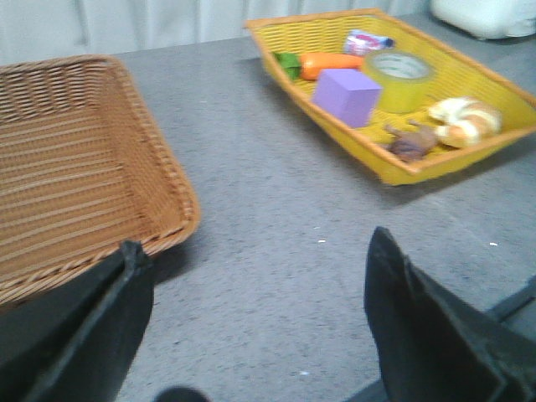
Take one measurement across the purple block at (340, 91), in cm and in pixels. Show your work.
Physical span: about 8.2 cm
Edge pixels: (318, 80), (373, 108)
Span in the image = sqrt((373 - 318)^2 + (108 - 80)^2) = 62 px
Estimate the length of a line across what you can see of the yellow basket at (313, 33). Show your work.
Physical span: about 39.1 cm
Edge pixels: (252, 20), (488, 155)
Span in the image = sqrt((488 - 252)^2 + (155 - 20)^2) = 272 px
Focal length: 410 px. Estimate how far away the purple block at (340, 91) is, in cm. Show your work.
Distance = focal length * physical span / span in the image = 410 * 8.2 / 62 = 54.2 cm
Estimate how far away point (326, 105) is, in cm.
54.7
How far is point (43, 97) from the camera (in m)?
0.516
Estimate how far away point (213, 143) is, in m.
0.528
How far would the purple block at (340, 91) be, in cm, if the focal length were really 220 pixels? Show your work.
Distance = focal length * physical span / span in the image = 220 * 8.2 / 62 = 29.1 cm
